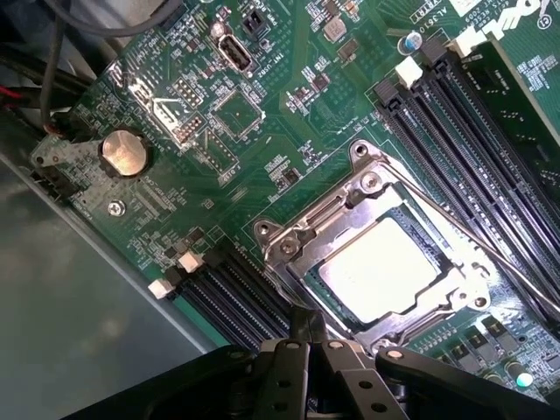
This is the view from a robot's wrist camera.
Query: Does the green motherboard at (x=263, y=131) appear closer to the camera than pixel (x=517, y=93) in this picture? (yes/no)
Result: No.
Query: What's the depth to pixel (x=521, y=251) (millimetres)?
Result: Approx. 154 mm.
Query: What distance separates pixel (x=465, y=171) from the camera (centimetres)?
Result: Approx. 14 cm.
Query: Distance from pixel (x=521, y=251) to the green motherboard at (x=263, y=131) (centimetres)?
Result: Approx. 13 cm.
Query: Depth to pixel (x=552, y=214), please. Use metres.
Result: Approx. 0.15 m.
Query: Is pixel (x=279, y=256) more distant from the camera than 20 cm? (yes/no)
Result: No.
